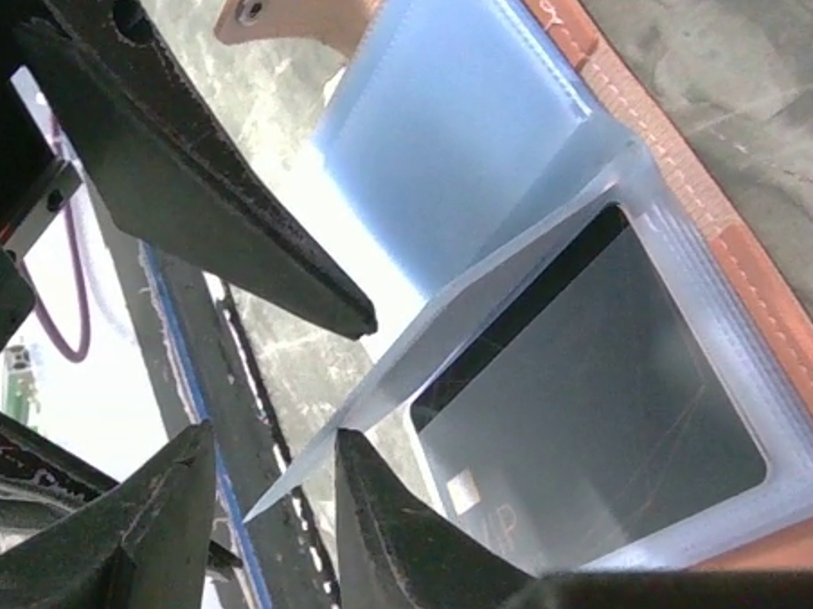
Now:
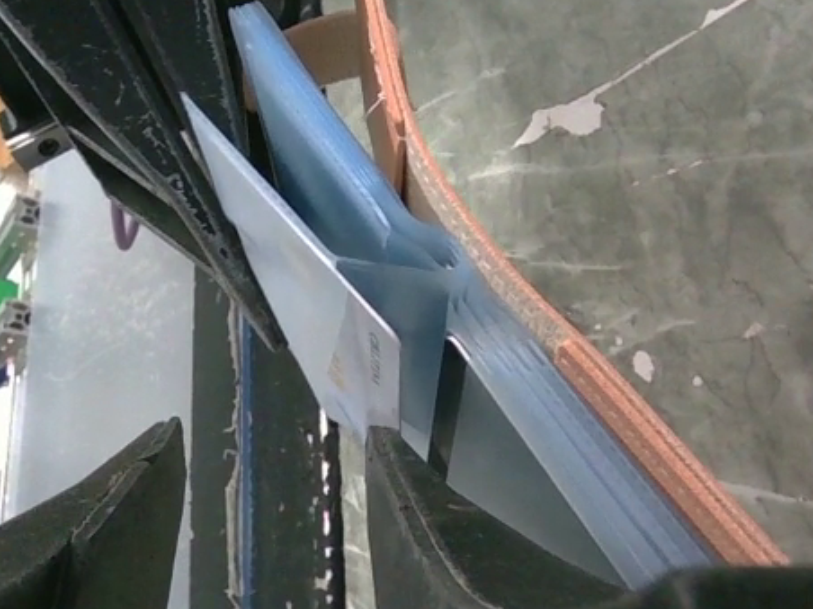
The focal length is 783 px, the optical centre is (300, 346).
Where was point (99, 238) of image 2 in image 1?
[73, 358]
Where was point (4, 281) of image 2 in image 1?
hidden
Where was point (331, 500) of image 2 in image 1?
[312, 534]
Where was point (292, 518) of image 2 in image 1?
[289, 564]
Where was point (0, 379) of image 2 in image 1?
hidden
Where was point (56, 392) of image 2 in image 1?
hidden
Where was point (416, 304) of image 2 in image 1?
moved
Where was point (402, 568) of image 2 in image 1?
on the gripper
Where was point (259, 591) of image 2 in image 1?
out of view
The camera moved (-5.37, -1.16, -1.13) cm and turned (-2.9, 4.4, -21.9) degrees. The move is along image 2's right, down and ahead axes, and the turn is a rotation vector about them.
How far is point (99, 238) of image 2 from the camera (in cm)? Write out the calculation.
Same point in image 1: (73, 358)
Lens distortion: small
Without the rotation = (73, 358) rotated by (2.9, -4.4, 21.9) degrees = (27, 219)
Disparity in x = 27 - 99 = -72 px
Pixels from centre = 27 - 300 = -273 px
Depth = (focal length · move right - pixels from centre · move ahead) / disparity = (783 · (-5.37) - (-273) · (-1.13)) / (-72) = (-4204.71 - 308.49) / (-72) = -4513.2 / (-72) = 62.7 cm
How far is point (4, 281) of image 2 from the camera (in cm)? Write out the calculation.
Same point in image 1: hidden, so can't triangulate
Depth by eye ≈ 89.4 cm
